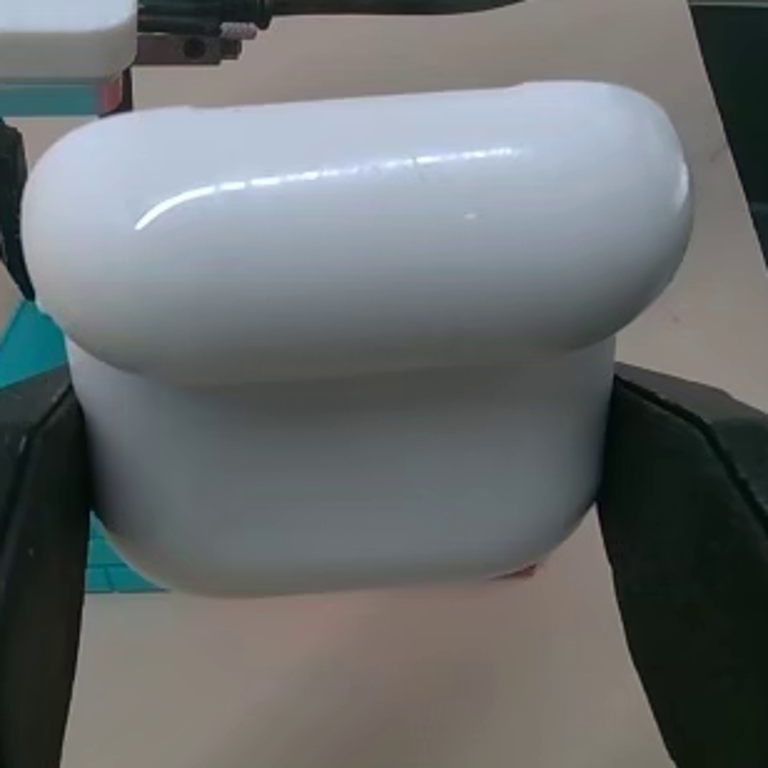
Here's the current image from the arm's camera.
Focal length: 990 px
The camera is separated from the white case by 7 centimetres.
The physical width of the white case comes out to 5 centimetres.
